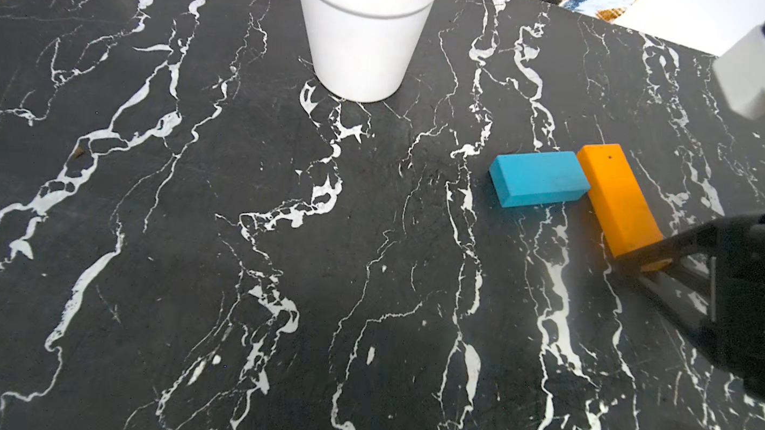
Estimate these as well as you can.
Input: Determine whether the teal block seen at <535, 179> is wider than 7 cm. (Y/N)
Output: N
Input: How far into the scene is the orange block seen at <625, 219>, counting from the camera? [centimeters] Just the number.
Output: 23.3
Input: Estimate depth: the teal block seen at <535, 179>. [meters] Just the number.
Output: 0.234
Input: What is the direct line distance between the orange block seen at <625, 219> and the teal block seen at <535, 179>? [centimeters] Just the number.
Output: 6.3
